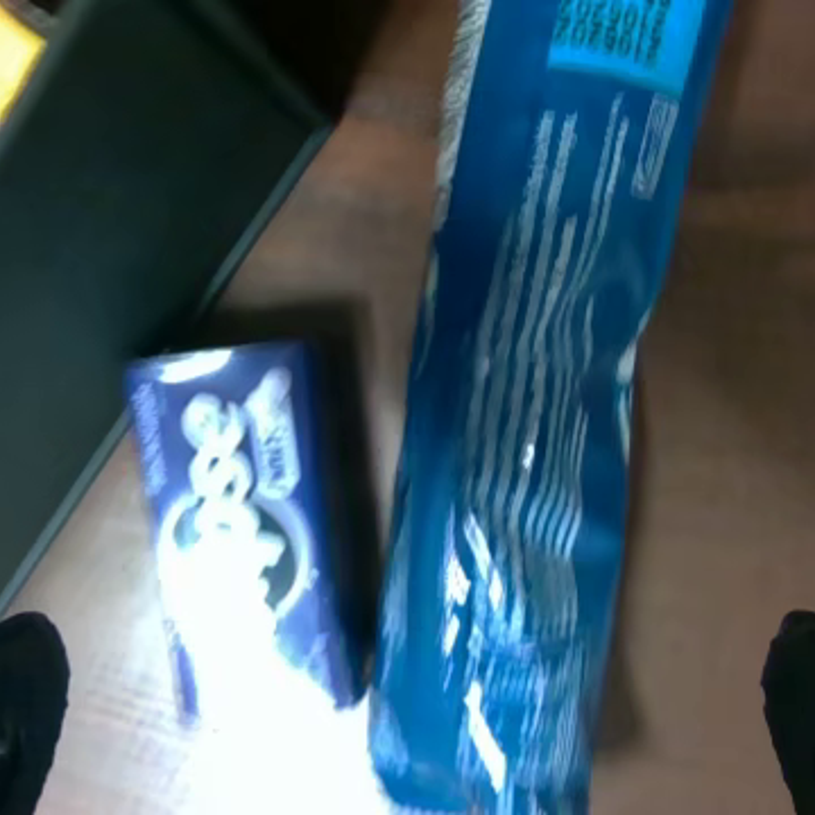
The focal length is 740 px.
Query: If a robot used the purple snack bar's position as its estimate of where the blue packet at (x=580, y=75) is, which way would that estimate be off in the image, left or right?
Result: Left
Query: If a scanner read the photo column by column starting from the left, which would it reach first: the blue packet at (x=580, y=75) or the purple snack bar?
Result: The purple snack bar
